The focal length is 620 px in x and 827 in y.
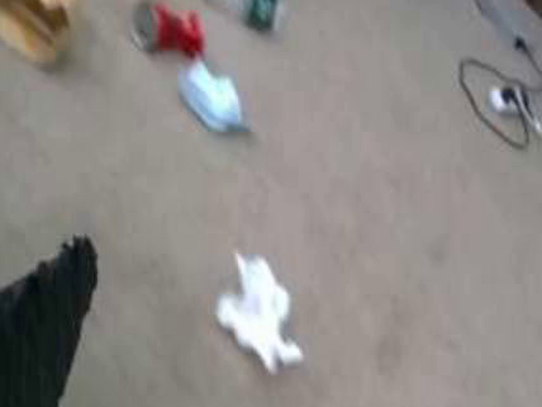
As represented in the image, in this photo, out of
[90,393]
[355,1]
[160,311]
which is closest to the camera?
[90,393]

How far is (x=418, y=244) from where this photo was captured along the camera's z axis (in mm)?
1066

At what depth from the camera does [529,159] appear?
168.3 centimetres

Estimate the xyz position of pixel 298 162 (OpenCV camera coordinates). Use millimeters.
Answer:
(47, -50, 1033)

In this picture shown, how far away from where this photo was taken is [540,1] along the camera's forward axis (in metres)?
3.367

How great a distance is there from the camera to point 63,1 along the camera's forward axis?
33.21 inches

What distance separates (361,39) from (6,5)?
0.937 meters

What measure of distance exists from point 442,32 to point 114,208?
1574 mm

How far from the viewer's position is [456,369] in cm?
88.3

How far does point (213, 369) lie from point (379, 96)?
0.871m

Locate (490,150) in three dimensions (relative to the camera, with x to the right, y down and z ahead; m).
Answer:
(0.565, -0.102, 1.564)

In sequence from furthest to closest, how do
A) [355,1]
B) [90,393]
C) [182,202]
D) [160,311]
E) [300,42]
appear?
1. [355,1]
2. [300,42]
3. [182,202]
4. [160,311]
5. [90,393]

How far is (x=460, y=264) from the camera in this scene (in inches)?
43.09

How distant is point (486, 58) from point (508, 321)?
125.2 cm

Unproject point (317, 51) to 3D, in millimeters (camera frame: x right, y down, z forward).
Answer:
(105, -251, 1385)

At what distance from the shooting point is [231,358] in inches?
27.01

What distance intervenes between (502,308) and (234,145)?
51.9 cm

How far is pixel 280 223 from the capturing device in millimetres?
897

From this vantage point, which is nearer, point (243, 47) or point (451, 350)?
point (451, 350)

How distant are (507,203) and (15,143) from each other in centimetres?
106.4

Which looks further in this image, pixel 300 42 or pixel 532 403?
pixel 300 42

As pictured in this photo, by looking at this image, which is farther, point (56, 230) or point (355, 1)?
point (355, 1)

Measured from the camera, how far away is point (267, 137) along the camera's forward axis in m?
1.038
